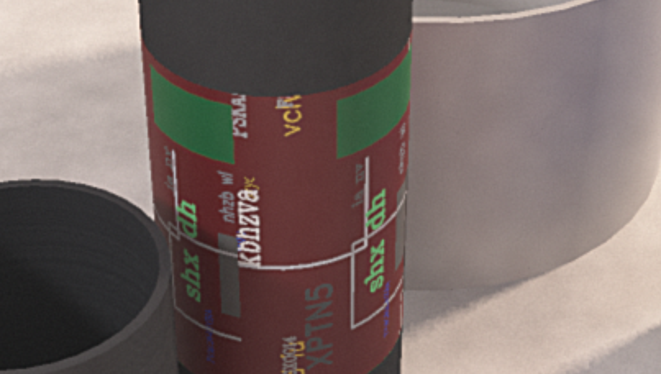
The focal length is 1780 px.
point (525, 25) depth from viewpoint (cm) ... 56.7
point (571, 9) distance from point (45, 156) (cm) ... 23.2
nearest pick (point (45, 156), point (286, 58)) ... point (286, 58)
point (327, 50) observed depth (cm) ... 46.2
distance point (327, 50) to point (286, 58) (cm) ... 1.1
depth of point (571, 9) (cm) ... 57.0
